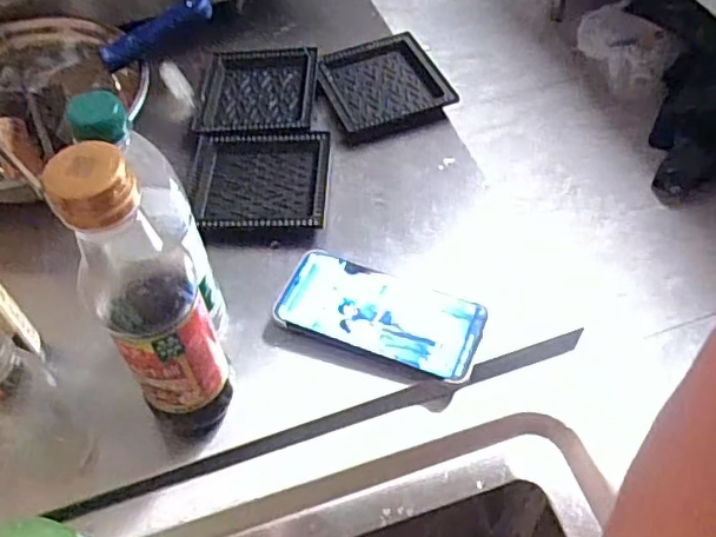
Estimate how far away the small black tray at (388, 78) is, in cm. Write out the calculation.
Edge pixels: (331, 105), (432, 60)
Physical size ≈ 11.9 cm
Size in the image = √((432 - 331)² + (105 - 60)²) = 111 px
Focal length ≈ 690 px
Depth = focal length × physical size / size in the image = 690 × 11.9 / 111 = 74.0 cm
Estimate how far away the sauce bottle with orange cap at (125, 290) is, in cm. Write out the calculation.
Edge pixels: (87, 141), (205, 440)
Physical size ≈ 19.9 cm
Size in the image = √((205 - 87)² + (440 - 141)²) = 321 px
Depth = focal length × physical size / size in the image = 690 × 19.9 / 321 = 42.8 cm
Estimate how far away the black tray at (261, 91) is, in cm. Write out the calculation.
Edge pixels: (200, 93), (315, 87)
Physical size ≈ 12.5 cm
Size in the image = √((315 - 200)² + (93 - 87)²) = 115 px
Depth = focal length × physical size / size in the image = 690 × 12.5 / 115 = 75.0 cm
